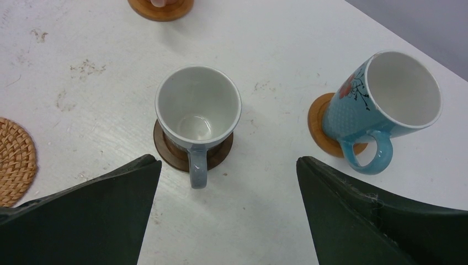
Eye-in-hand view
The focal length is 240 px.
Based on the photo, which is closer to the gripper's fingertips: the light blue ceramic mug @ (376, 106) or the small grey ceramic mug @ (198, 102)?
The small grey ceramic mug
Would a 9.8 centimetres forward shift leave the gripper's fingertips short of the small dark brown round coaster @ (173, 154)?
No
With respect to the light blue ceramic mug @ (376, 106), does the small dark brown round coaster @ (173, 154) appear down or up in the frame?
Down
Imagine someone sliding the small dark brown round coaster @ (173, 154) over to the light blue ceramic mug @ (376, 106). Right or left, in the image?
Right
